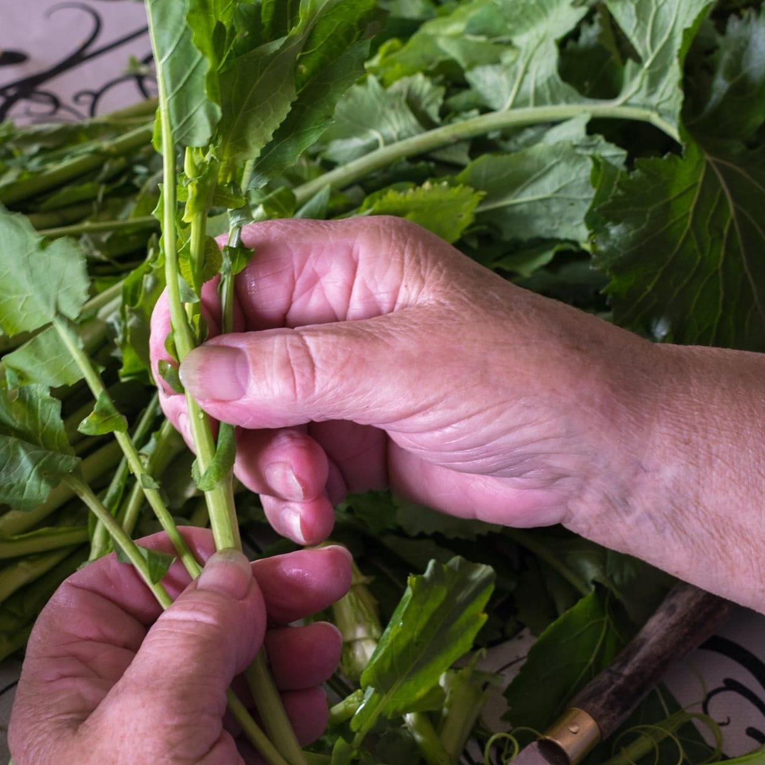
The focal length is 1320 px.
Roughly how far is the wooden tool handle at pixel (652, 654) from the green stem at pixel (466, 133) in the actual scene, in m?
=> 0.199m
